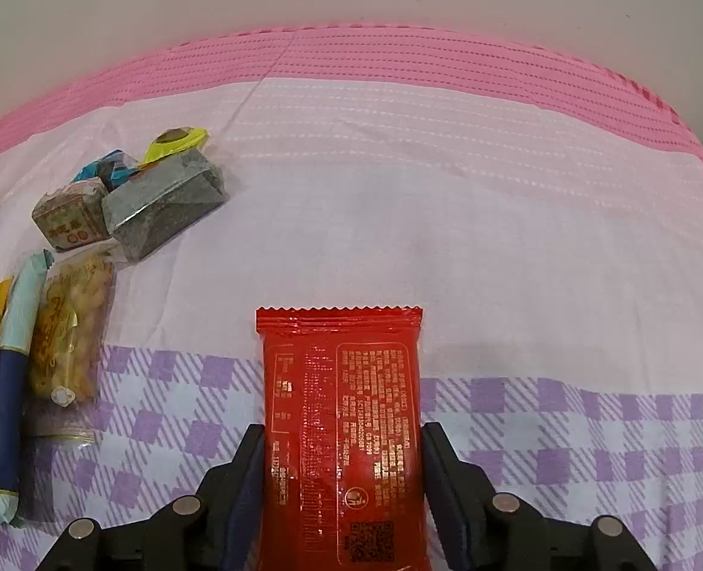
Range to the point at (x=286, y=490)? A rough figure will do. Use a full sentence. Looking through the camera, the point at (x=286, y=490) is about 95 millimeters away.
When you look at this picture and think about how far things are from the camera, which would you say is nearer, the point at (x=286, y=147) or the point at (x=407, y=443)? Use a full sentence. Comparing the point at (x=286, y=147) with the point at (x=407, y=443), the nearer to the camera is the point at (x=407, y=443).
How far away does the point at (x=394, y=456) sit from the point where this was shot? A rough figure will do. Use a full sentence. Looking through the camera, the point at (x=394, y=456) is about 102 millimeters away.
